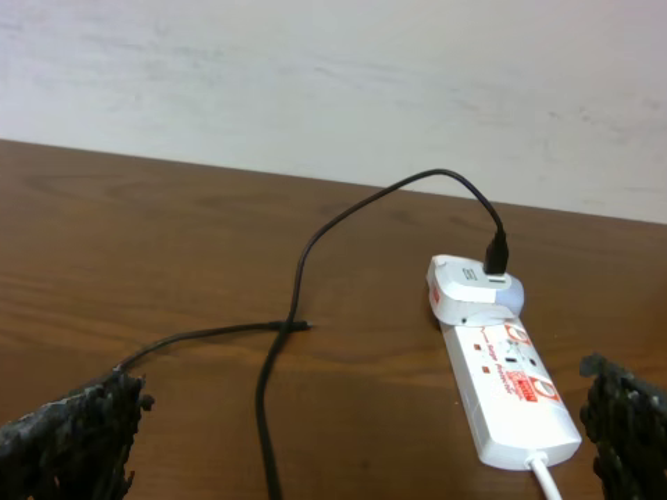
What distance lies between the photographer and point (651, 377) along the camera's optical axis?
0.344 meters

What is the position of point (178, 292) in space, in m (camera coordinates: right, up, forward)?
(-0.127, -0.035, 0.376)

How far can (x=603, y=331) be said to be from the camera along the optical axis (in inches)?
15.29

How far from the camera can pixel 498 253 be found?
32.5 cm

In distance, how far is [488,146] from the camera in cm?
56.4

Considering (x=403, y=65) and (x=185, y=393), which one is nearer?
(x=185, y=393)

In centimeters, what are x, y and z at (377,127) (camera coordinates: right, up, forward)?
(5.5, 15.3, 56.0)

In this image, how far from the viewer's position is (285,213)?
1.677ft

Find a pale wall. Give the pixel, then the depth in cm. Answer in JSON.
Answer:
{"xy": [328, 70], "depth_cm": 53.0}

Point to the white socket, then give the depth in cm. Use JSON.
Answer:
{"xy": [507, 374], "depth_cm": 29.5}

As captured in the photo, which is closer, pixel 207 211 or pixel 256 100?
pixel 207 211

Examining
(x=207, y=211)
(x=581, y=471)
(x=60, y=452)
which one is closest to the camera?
(x=60, y=452)

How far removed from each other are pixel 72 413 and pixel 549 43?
57.8cm

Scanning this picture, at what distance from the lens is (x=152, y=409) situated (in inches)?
11.01

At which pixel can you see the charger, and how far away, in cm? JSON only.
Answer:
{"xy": [277, 346], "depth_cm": 33.2}

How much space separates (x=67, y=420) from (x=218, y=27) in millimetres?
528

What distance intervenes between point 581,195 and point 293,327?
17.99 inches

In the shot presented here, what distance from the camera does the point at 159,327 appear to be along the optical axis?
0.340m

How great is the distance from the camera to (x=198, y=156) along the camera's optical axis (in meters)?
0.593

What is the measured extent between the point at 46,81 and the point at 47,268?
0.298m
